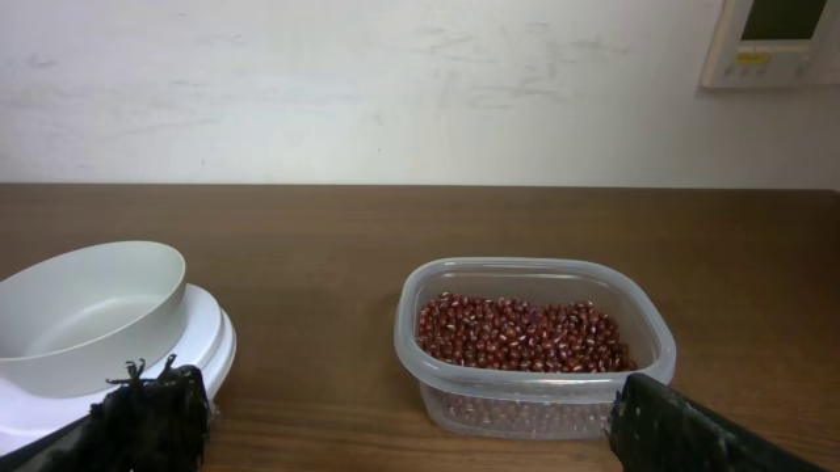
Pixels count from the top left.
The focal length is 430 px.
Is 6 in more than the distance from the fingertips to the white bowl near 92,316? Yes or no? No.
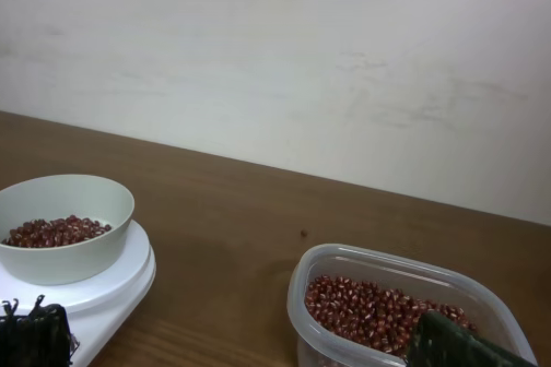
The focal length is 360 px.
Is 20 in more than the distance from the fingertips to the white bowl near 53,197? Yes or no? Yes.
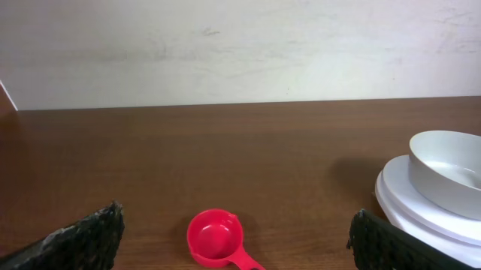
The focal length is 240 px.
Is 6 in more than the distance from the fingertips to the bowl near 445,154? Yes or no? No.
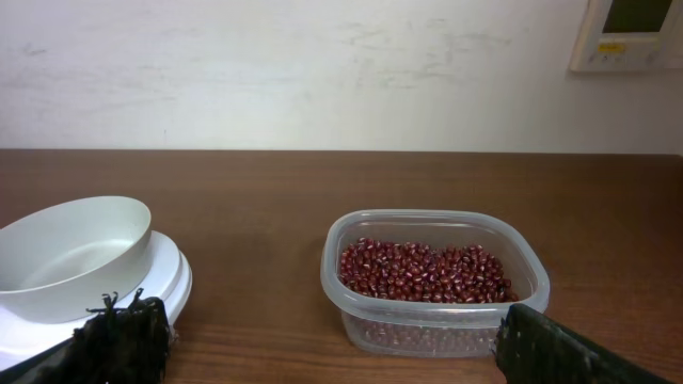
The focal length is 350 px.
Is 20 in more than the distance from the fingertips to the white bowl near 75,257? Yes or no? Yes.
